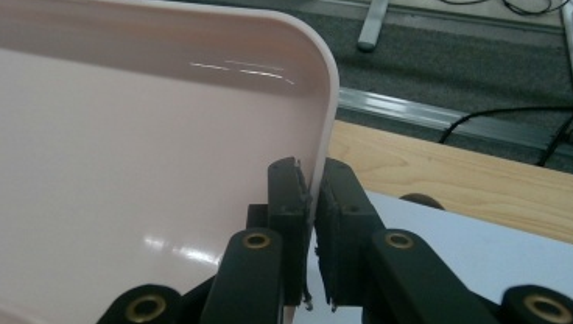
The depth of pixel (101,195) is 14.7 centimetres.
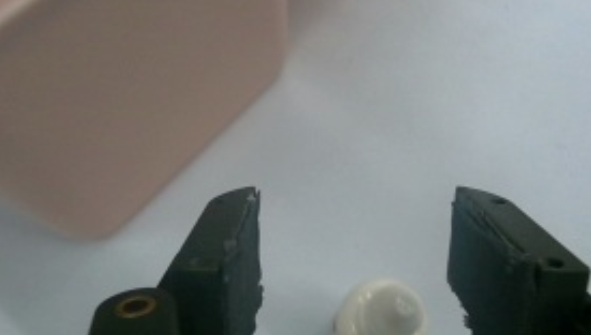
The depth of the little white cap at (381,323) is 13.7 centimetres.
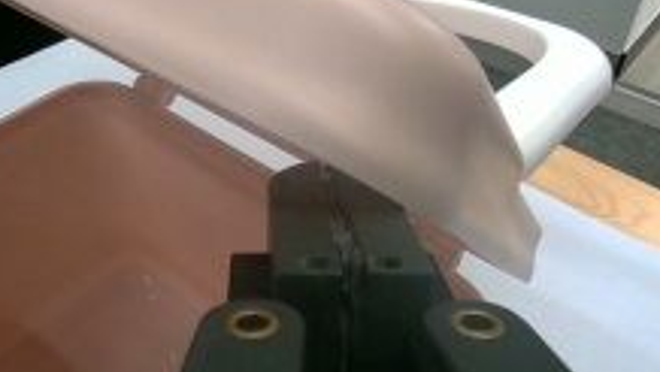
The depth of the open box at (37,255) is 32.2 centimetres.
